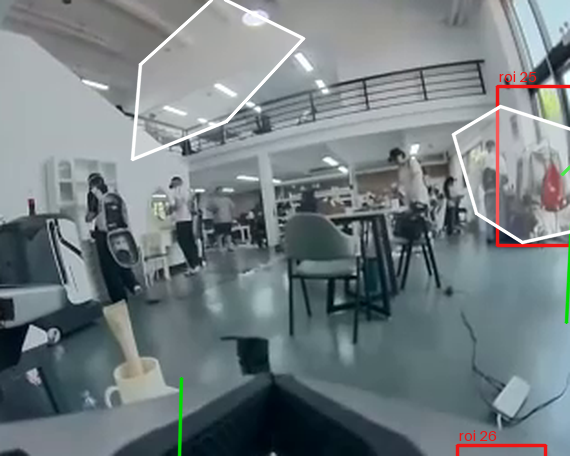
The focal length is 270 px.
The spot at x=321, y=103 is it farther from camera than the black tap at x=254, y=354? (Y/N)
Y
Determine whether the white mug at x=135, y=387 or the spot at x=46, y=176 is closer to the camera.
white mug at x=135, y=387
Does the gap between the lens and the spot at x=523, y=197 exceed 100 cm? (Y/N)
Y
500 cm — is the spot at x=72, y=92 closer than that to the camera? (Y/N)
Y
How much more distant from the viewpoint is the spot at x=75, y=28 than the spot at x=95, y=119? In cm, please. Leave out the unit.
124
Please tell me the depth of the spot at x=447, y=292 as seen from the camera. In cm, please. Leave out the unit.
211
